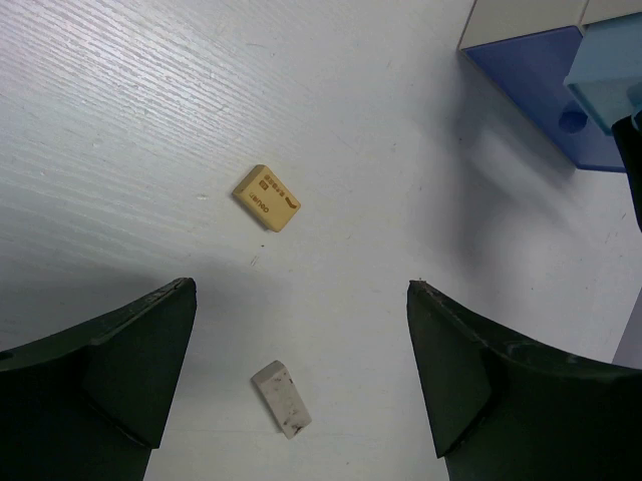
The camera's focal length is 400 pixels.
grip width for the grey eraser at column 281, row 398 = 22 mm.
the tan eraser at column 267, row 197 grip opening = 23 mm.
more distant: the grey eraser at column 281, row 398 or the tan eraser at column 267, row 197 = The grey eraser.
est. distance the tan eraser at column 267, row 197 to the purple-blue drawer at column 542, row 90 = 224 mm.
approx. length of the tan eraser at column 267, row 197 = 34 mm.
